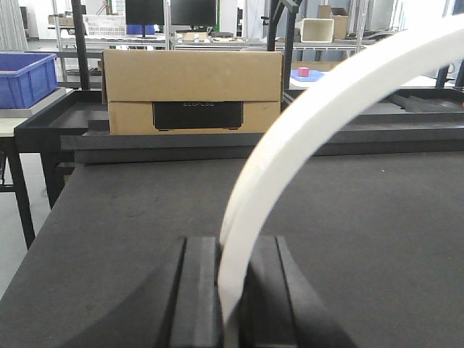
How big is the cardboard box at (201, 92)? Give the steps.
Real size ~ 44.6 cm
Endpoints: (106, 91), (281, 94)
Apparent size = sqrt((281 - 106)**2 + (94 - 91)**2) = 175 px
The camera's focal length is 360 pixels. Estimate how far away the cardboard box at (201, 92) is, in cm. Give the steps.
Distance from the camera = focal length * real size / apparent size = 360 * 44.6 / 175 = 91.7 cm
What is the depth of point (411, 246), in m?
0.635
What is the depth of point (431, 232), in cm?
67.6
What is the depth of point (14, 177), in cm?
126.7
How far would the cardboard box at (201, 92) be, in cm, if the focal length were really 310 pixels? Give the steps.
Distance from the camera = focal length * real size / apparent size = 310 * 44.6 / 175 = 79.0 cm
